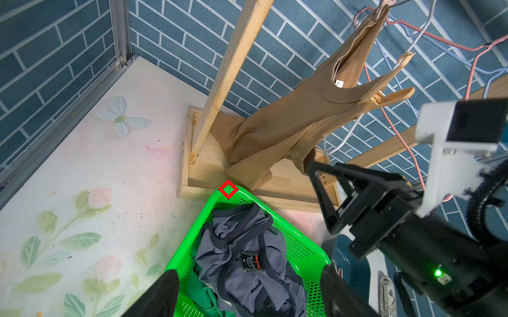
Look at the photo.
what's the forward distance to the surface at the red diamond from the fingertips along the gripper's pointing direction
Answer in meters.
0.277m
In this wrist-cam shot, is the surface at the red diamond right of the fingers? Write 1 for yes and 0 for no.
0
